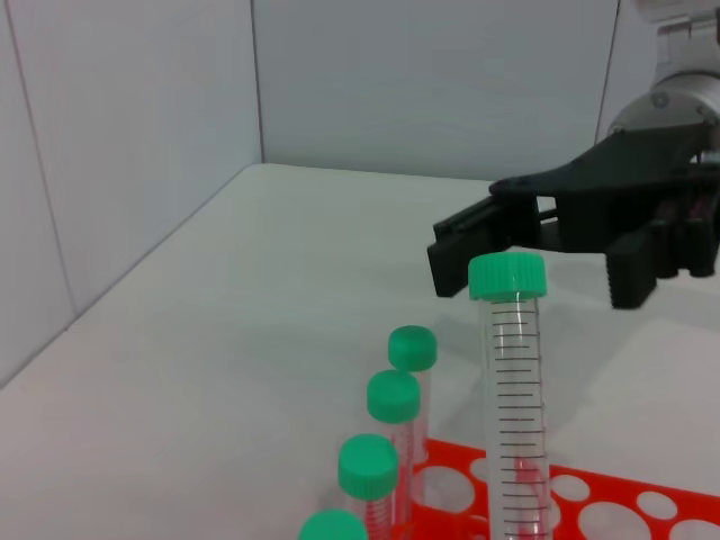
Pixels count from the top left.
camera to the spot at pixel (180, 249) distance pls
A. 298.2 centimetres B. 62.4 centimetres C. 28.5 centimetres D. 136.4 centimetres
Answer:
B
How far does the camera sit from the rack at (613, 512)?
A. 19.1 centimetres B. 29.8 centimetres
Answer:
B
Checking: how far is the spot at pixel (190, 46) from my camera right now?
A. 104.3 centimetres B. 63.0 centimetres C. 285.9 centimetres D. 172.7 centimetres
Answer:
B
